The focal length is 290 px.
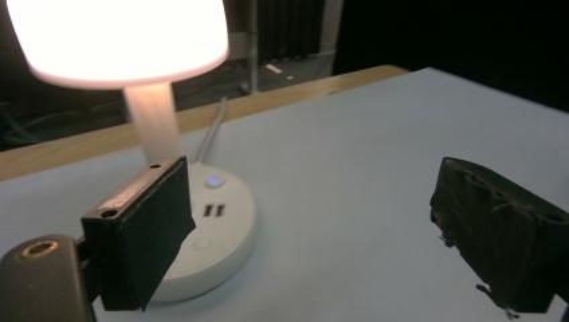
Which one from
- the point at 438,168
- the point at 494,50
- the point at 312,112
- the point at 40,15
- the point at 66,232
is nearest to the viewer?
the point at 40,15

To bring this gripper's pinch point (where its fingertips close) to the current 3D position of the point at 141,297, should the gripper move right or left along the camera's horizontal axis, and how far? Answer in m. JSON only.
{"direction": "left", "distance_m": 0.043}

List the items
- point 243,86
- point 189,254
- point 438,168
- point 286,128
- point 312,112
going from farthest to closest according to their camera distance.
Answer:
1. point 243,86
2. point 312,112
3. point 286,128
4. point 438,168
5. point 189,254

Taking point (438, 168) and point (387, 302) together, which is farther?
point (438, 168)

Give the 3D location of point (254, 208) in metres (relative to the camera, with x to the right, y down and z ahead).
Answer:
(-0.023, 0.036, 0.224)

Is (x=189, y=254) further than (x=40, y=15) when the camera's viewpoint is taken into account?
Yes

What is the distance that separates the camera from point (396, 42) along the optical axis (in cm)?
106.7

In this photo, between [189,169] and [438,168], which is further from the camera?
[438,168]

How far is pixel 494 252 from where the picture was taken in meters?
0.07

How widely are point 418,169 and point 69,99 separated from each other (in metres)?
1.86

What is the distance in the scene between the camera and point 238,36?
1578 mm

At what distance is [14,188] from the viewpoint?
0.27m

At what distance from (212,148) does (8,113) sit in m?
1.83

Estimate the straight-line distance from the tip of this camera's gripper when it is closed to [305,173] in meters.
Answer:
0.19

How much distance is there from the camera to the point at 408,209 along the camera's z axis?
27.3cm

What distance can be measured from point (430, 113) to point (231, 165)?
0.32 metres

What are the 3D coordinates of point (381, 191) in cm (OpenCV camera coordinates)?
(9.7, 3.0, 29.2)

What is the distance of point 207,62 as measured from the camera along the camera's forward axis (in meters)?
0.14

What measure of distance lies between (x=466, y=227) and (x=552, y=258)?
20 mm

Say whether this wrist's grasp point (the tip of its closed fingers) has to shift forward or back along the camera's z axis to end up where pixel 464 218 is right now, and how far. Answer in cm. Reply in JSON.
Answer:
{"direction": "back", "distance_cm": 3.4}

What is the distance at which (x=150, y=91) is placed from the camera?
153mm

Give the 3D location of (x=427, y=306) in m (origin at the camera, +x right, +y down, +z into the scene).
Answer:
(0.098, 0.100, 0.198)

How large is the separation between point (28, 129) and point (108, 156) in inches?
62.28

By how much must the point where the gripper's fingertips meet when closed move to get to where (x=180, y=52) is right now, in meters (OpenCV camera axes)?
(-0.058, -0.057, 0.020)

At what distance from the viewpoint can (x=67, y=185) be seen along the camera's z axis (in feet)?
0.90

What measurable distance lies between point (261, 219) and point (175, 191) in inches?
6.83

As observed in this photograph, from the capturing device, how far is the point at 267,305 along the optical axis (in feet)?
0.63
